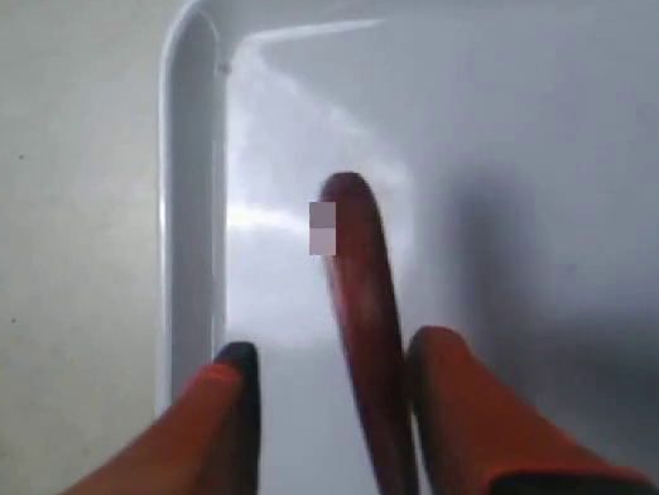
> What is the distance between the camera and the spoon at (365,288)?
About 10.1 cm.
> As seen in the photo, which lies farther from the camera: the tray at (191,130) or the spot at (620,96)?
Farther: the tray at (191,130)
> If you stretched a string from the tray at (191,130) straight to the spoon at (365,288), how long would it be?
Around 11.0 cm.
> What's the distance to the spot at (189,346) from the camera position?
The camera is 20.0 cm from the spot at (189,346).
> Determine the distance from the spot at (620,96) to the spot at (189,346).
It's about 14.1 cm.
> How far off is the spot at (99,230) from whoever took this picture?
22.3 cm, roughly.
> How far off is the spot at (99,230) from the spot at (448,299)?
Best guess: 13.2 cm.
